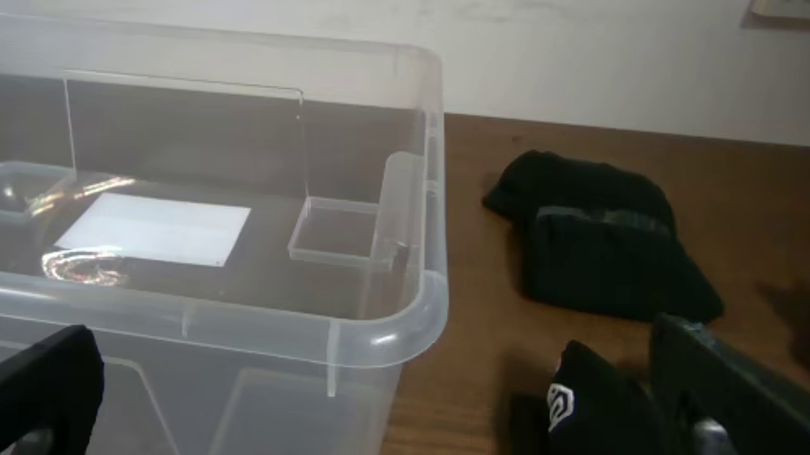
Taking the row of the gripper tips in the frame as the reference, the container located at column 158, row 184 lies above it.
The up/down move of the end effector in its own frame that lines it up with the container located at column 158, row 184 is 13.3 cm down.
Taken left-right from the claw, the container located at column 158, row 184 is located 16.6 cm left.
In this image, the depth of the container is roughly 44.7 cm.
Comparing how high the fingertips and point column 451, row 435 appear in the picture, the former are higher.
